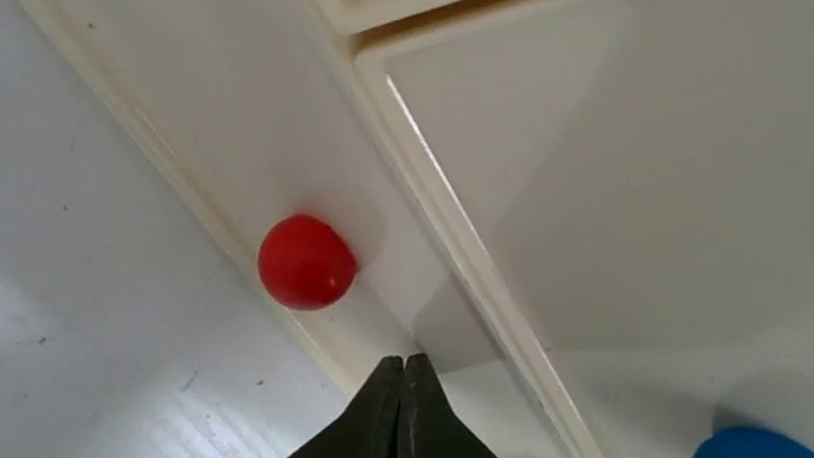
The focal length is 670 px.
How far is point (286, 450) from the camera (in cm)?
17.9
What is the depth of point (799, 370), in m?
0.084
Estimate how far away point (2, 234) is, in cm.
12.9
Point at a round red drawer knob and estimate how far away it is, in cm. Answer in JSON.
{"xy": [309, 267], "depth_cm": 12.7}
